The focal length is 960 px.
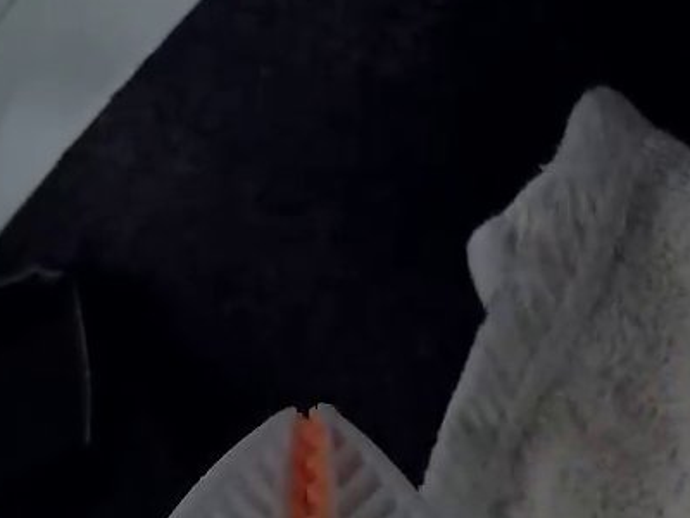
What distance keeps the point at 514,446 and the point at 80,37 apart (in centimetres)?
32.0

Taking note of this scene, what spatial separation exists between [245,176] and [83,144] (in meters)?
0.110

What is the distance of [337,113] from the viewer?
11.82 inches

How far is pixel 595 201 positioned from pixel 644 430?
4.9 centimetres

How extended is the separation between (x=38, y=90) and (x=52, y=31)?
36mm

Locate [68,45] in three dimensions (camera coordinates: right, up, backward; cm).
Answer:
(-13.6, 10.6, -44.7)

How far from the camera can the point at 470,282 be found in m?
0.249

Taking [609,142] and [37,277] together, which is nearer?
[609,142]

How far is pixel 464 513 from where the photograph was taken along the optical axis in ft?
0.730

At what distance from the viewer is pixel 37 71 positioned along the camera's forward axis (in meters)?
0.463

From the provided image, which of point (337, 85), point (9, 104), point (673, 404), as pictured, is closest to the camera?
point (673, 404)

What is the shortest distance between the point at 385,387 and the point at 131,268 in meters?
0.129

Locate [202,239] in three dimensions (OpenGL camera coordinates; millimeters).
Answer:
(-48, 7, -323)

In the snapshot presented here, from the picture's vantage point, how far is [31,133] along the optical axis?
0.444 meters

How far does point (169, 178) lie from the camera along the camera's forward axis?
13.60 inches

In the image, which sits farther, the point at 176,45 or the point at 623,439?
the point at 176,45

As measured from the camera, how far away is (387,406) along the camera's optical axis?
25.4 cm

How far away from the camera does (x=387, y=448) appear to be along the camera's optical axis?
24.9 centimetres

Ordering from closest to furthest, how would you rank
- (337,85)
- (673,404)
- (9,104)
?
(673,404), (337,85), (9,104)

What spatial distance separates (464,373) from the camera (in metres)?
0.220

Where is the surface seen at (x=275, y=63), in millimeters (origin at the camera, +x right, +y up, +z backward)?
(-24, 68, -327)

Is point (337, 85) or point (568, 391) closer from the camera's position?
point (568, 391)

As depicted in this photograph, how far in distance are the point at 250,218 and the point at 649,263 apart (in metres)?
0.157
